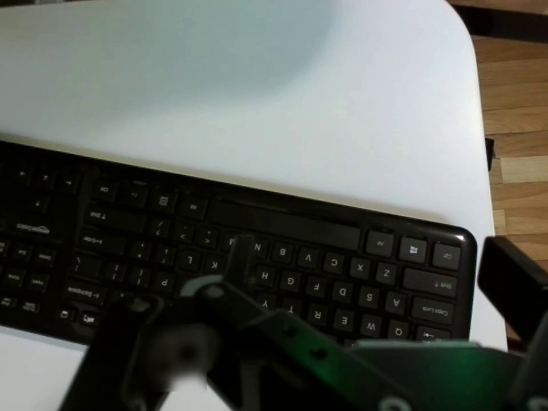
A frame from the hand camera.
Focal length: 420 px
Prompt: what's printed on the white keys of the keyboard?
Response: the keys are black, not white

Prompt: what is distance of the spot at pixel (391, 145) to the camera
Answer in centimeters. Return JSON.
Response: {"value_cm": 32.5}

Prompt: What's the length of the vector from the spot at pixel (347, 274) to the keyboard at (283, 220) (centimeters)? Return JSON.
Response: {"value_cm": 6.1}

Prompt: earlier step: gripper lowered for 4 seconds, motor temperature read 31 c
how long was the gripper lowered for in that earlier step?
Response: it was lowered for 4 seconds.

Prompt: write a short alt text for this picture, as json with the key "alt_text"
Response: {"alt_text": "a black keyboard on a white table, seen upside down past a dark robot gripper"}

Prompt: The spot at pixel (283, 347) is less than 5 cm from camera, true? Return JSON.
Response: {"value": false}

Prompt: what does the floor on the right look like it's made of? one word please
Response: wood

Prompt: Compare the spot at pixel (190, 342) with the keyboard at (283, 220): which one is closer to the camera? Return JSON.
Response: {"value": "spot at pixel (190, 342)"}

